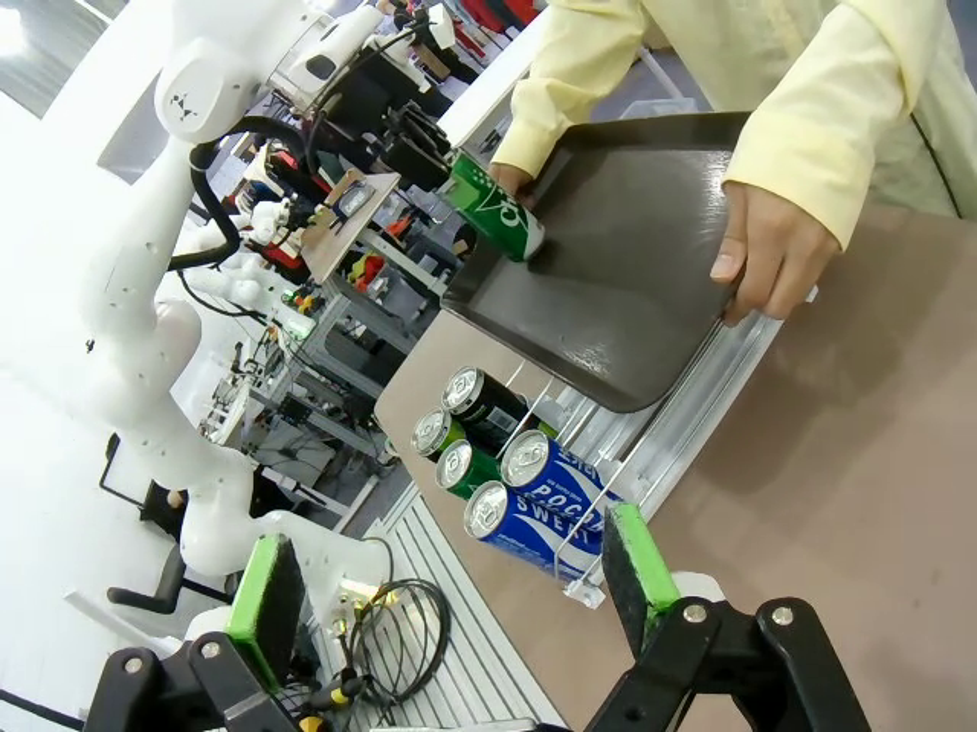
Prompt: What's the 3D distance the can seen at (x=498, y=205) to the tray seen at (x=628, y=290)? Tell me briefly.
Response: About 15.9 cm apart.

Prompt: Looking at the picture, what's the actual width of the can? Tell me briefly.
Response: I'd estimate 5.0 cm.

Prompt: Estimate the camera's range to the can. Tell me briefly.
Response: Depth: 53.8 cm.

